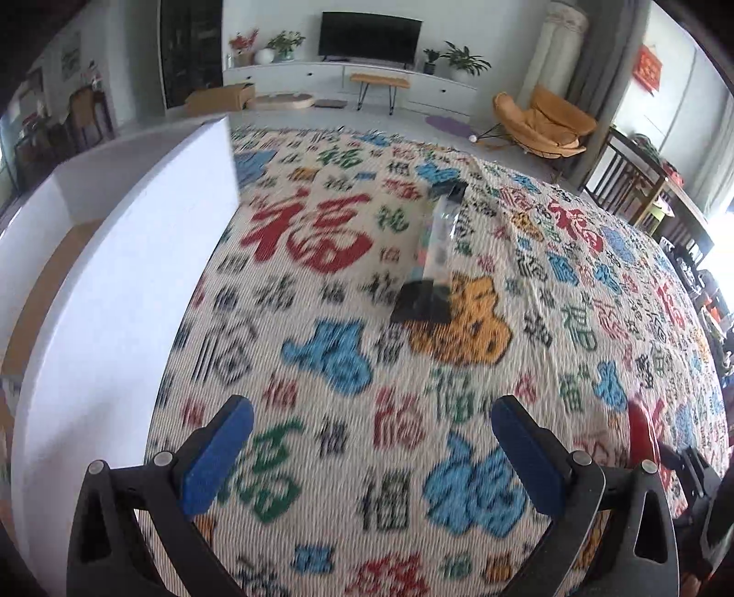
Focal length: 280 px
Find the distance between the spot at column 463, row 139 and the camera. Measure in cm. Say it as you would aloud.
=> one hundred seventy-three centimetres
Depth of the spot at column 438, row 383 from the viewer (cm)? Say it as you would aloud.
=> eighteen centimetres
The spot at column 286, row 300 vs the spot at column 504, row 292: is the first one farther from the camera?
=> no
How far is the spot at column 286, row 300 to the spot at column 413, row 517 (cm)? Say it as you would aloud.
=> sixteen centimetres
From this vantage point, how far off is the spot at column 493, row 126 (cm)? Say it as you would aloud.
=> one hundred ninety-seven centimetres
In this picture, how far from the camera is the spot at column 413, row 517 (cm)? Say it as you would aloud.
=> thirteen centimetres
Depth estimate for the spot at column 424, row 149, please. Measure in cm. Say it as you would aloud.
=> thirty-seven centimetres
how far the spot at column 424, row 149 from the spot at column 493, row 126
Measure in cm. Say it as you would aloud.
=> two hundred forty-one centimetres
